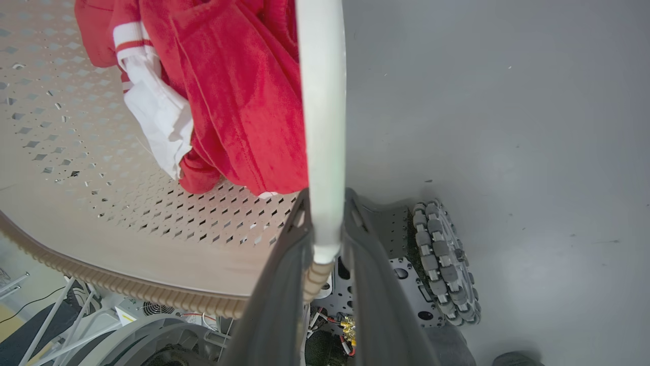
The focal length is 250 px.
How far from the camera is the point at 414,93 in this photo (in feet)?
1.41

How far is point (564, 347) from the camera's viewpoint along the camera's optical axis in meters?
0.57

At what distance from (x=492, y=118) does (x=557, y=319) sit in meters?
0.51

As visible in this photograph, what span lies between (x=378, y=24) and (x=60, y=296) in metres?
1.58

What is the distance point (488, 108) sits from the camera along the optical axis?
0.41 meters

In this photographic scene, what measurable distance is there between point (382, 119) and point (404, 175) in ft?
0.40

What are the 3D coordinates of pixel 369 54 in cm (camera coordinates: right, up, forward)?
(7.9, 21.2, 42.0)

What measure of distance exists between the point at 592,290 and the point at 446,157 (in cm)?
43.4

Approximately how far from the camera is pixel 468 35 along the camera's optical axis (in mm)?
367

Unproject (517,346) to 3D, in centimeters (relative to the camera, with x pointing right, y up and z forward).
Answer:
(49.9, -42.7, 61.7)

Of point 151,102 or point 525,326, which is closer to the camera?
point 151,102

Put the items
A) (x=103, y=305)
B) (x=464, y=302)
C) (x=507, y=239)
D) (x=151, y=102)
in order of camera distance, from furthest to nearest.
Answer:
(x=103, y=305) → (x=507, y=239) → (x=464, y=302) → (x=151, y=102)

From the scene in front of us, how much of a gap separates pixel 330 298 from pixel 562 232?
0.47 meters

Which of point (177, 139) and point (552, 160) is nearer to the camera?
point (177, 139)

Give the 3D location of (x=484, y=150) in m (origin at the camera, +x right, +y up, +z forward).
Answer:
(0.285, 0.053, 0.438)

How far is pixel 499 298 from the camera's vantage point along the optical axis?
569mm

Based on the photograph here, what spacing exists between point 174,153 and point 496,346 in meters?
0.86

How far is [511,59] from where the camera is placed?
1.202 feet

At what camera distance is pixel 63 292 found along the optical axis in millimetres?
1035

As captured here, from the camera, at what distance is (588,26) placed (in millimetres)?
319

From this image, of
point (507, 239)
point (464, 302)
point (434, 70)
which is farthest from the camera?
point (507, 239)

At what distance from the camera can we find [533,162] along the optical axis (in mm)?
423

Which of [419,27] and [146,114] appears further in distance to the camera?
[419,27]
